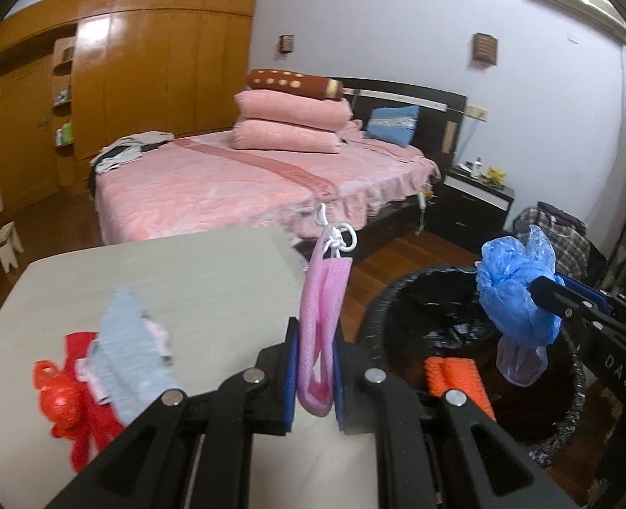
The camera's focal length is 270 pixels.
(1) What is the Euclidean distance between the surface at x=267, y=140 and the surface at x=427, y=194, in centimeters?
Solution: approximately 106.1cm
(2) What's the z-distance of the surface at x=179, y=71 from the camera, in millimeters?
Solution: approximately 2296mm
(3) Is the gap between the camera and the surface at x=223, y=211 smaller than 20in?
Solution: no
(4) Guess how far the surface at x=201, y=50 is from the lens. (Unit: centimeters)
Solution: approximately 231.9cm
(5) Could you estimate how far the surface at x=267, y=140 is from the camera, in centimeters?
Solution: approximately 130.3cm
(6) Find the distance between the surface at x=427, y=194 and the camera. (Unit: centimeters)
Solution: approximately 160.1cm
